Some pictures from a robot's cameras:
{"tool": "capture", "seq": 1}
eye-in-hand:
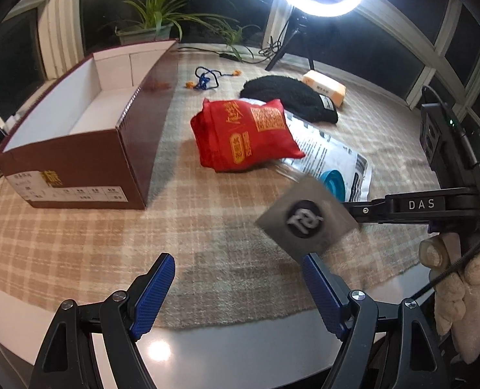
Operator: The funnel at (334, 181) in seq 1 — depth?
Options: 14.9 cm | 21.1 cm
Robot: 21.1 cm
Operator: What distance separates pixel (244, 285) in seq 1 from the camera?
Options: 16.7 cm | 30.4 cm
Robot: 16.7 cm
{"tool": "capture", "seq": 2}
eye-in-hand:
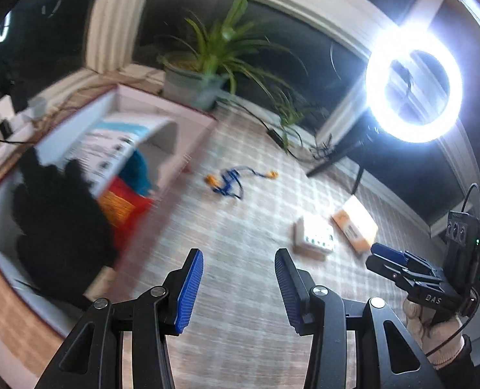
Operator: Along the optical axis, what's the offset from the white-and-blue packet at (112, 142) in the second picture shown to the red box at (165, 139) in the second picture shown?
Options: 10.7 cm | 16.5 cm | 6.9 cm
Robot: 10.7 cm
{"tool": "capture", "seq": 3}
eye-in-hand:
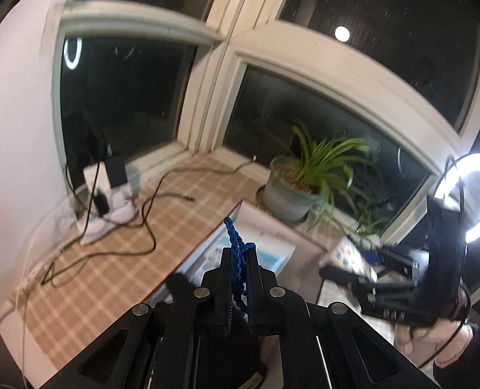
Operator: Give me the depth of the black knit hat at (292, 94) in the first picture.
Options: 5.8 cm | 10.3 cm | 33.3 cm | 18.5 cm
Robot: 33.3 cm
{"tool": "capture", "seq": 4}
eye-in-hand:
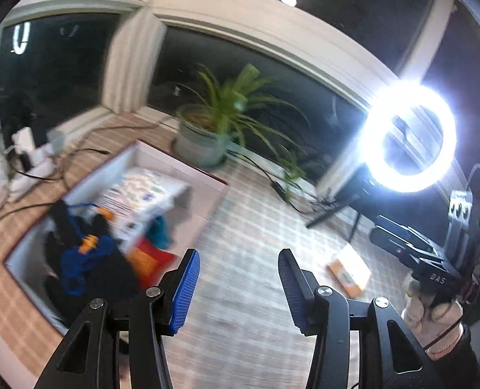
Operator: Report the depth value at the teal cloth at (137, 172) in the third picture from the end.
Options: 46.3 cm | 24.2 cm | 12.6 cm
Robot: 24.2 cm
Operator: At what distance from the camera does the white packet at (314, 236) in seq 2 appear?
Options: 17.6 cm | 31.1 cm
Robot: 31.1 cm
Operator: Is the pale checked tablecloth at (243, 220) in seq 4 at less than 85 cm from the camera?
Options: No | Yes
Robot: Yes
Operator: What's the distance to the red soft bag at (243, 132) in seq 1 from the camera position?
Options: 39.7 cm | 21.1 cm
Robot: 21.1 cm
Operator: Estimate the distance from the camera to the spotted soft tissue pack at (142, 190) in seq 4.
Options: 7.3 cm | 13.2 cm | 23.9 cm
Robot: 23.9 cm
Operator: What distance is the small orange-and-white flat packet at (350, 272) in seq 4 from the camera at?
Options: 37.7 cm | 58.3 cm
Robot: 37.7 cm
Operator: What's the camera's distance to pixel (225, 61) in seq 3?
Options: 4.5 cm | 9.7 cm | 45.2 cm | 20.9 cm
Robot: 45.2 cm
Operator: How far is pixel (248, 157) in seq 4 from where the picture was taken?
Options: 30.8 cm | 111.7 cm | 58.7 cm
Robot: 58.7 cm
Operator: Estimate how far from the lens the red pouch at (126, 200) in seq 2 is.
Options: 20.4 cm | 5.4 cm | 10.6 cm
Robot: 20.4 cm
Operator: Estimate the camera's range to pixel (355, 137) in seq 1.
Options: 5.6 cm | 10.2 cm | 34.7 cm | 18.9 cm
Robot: 34.7 cm
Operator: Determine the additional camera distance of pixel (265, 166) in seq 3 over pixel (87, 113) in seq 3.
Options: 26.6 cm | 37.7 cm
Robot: 37.7 cm
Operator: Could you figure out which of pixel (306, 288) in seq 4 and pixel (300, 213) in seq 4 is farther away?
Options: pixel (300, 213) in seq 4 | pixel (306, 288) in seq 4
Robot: pixel (300, 213) in seq 4
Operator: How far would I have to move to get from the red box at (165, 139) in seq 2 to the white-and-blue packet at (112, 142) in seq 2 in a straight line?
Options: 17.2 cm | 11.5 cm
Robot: 11.5 cm
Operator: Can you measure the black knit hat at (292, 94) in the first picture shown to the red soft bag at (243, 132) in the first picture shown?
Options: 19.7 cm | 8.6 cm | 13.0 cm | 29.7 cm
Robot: 19.7 cm
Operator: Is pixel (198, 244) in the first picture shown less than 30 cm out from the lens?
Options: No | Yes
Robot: Yes
